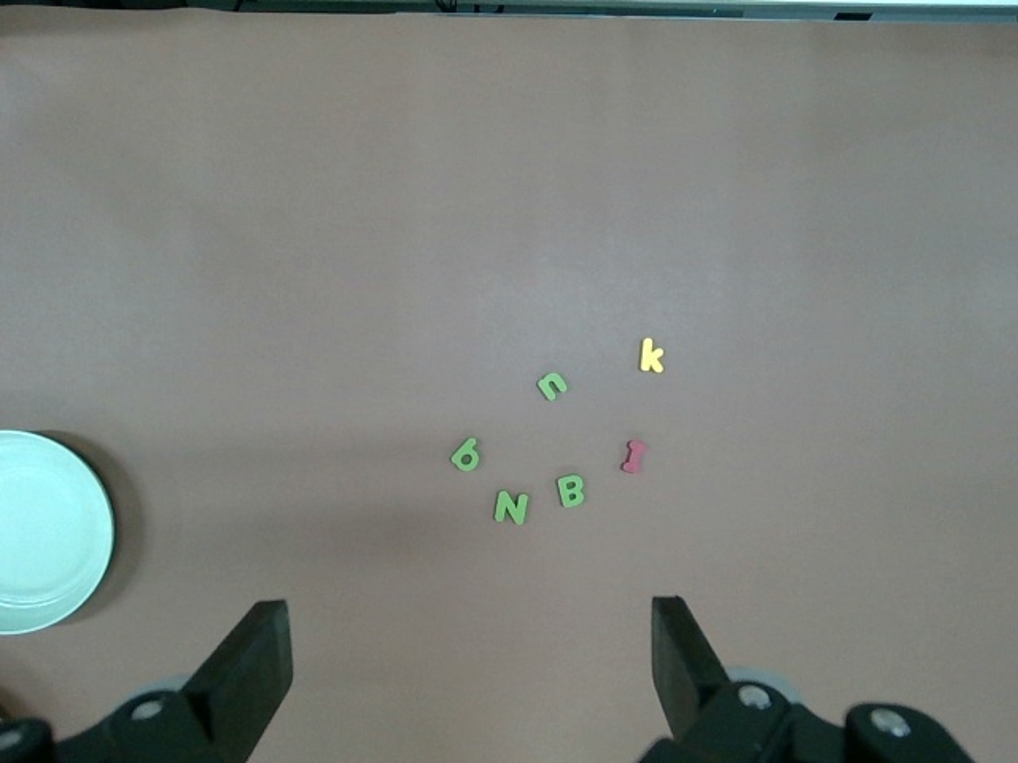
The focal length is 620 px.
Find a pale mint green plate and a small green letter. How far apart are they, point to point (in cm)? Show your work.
Pale mint green plate: pixel (54, 504), depth ≈ 60.7 cm
Small green letter: pixel (465, 460), depth ≈ 62.5 cm
Difference across the image ≈ 41.1 cm
Depth difference = 62.5 - 60.7 = 1.8 cm
Straight-line distance = √(difference across the image² + depth difference²) = √(41.1² + 1.8²) = 41.1 cm
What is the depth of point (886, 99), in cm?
63.1
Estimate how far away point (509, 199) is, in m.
0.621
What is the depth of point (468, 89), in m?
0.615
